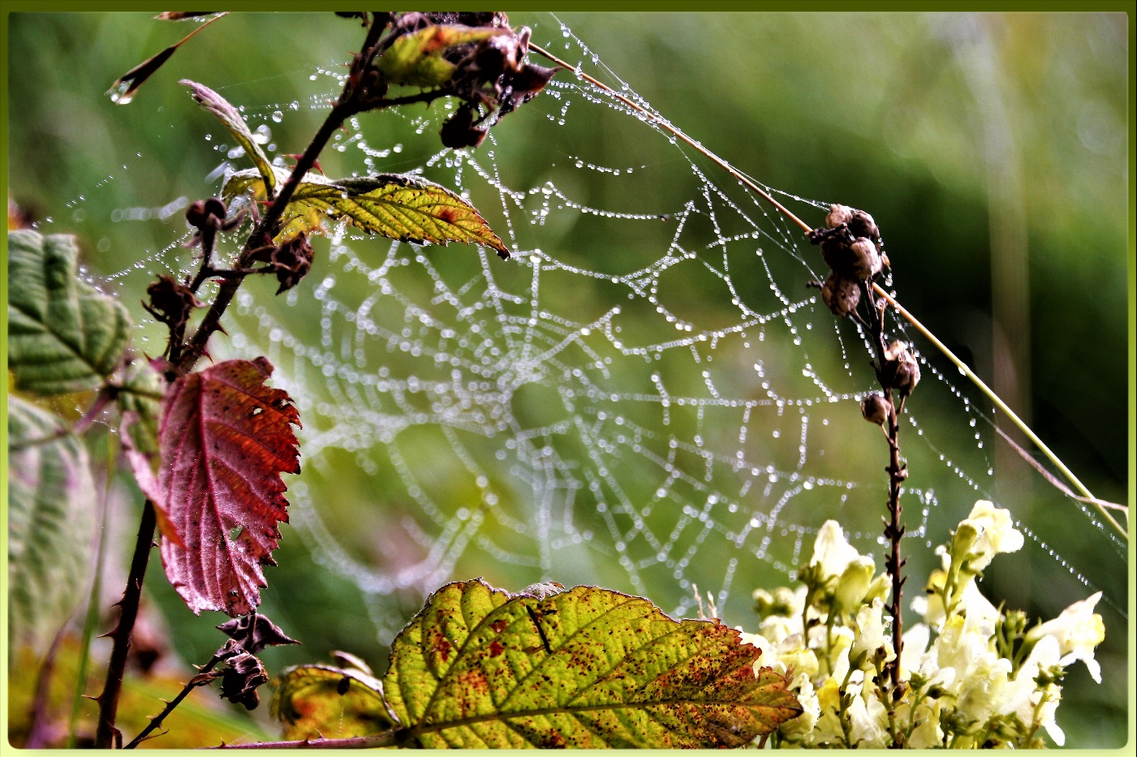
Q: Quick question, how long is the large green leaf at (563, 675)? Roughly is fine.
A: Roughly 3in
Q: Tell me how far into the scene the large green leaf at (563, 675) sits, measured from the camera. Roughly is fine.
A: Roughly 9in
